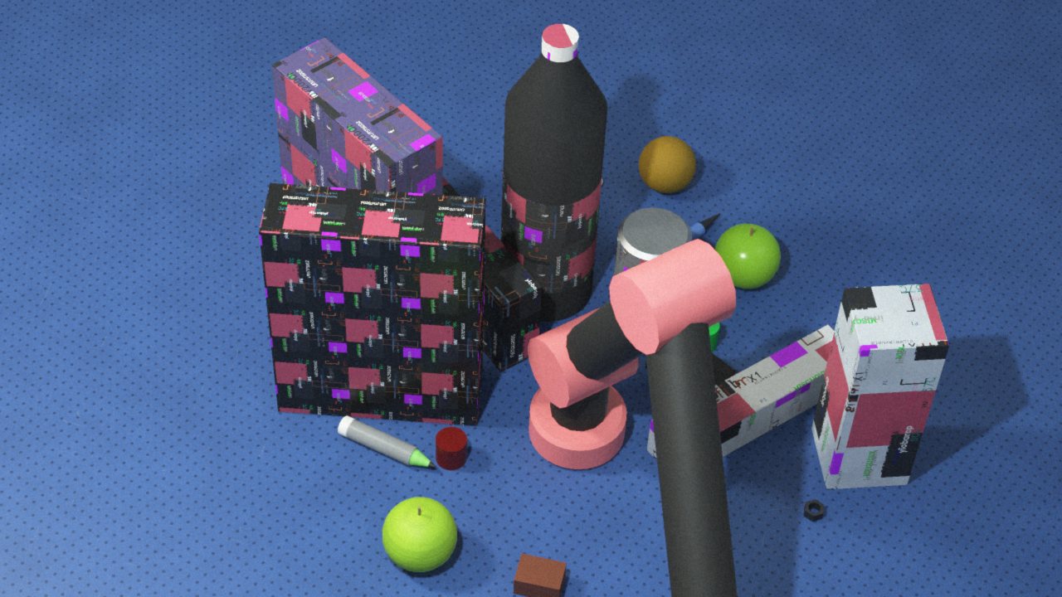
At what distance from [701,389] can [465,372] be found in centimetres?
29.9

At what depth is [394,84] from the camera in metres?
1.995

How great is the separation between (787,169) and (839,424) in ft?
1.308

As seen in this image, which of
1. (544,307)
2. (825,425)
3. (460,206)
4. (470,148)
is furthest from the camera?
(470,148)

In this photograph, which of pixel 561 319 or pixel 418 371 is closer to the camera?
pixel 418 371

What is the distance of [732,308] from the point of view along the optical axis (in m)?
1.422

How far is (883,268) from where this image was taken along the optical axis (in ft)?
6.048

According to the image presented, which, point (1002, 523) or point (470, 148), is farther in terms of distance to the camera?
point (470, 148)

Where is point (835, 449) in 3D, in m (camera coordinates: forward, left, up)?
(1.624, -0.259, -0.129)

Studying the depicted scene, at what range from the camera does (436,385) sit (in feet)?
5.444

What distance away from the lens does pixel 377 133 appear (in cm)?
162.3

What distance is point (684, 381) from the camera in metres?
1.403

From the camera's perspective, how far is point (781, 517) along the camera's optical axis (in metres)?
1.645

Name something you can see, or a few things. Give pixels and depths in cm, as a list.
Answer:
- nut (815, 506): 164.9 cm
- ball (667, 164): 185.9 cm

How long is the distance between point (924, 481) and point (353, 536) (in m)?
0.501

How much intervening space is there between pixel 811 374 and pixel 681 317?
0.334 meters

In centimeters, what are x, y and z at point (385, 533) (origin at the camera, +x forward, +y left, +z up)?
(157.2, 12.0, -19.3)

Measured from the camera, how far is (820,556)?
161.9 cm
